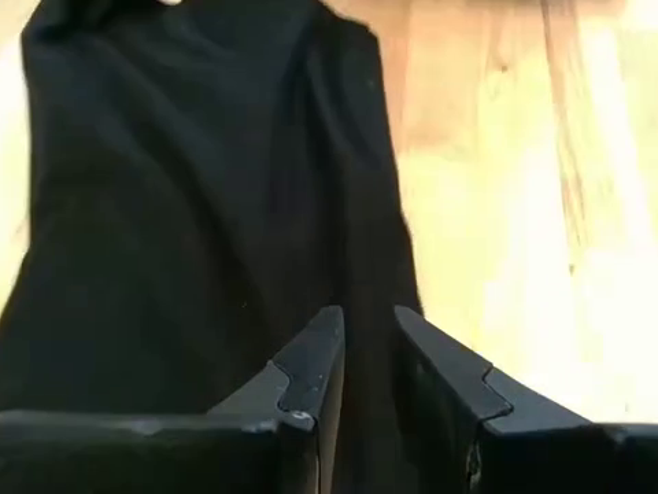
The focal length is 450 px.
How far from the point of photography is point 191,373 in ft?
0.69

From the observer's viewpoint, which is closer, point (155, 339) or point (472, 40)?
point (155, 339)

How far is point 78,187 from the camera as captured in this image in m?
0.25

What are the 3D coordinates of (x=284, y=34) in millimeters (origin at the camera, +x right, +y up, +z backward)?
(-30, 143, -299)

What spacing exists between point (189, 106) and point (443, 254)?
0.592 feet

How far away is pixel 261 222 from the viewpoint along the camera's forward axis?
0.24 m

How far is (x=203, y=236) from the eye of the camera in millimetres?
240

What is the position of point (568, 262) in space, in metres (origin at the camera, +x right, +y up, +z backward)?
(0.126, -0.008, -0.239)

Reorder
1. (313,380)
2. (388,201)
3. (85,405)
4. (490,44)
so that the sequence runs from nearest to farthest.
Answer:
(313,380) < (85,405) < (388,201) < (490,44)

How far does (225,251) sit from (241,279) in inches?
0.74

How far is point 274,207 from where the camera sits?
0.25 m

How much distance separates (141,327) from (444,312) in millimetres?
153

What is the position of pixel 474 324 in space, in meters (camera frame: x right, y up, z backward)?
(0.072, -0.039, -0.223)

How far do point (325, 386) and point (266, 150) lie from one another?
0.704ft

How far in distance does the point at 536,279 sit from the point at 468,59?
160mm

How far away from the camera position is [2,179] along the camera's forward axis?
0.25 meters

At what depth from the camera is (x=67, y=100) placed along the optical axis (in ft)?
0.92

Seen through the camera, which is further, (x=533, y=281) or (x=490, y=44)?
(x=490, y=44)

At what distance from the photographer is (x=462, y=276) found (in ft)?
0.77

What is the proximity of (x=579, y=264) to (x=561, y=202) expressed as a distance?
3.8 centimetres

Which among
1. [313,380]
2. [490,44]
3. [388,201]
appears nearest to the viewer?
[313,380]

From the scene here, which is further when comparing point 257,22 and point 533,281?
point 257,22

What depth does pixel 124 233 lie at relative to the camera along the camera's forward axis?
0.24m
